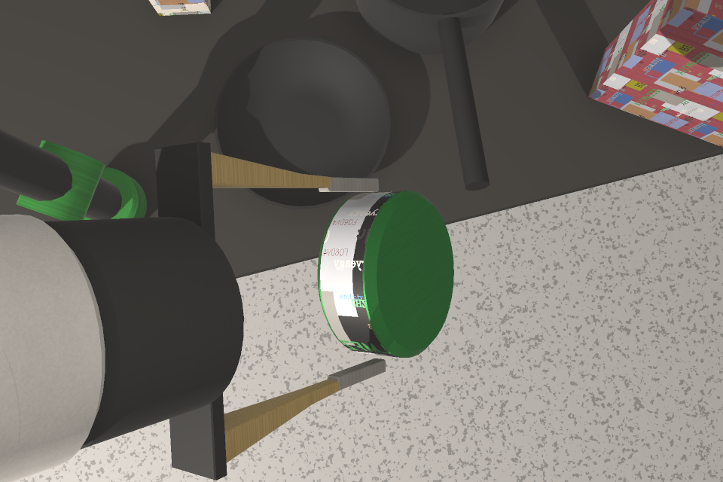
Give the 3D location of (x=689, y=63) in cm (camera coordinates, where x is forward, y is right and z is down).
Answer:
(56.7, 28.3, -15.3)

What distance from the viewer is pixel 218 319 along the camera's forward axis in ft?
0.662

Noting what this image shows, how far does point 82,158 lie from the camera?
0.552 m

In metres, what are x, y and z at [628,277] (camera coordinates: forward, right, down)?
(1.426, 0.579, 0.079)

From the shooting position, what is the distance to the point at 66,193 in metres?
0.548

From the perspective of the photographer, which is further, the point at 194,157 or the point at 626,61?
the point at 626,61

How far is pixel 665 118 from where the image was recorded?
685 millimetres

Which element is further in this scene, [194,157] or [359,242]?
[359,242]

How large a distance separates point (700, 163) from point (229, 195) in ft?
3.861

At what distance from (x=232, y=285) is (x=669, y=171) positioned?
1.446 m

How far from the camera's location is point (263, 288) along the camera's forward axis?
1422mm

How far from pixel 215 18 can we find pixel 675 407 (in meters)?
1.226

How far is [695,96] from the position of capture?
0.618 m

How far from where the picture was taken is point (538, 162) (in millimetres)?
698

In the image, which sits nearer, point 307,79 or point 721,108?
point 721,108

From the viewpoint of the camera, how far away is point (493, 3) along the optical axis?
2.053 ft

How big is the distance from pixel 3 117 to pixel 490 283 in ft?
3.298

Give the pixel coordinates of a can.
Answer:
(386, 273)
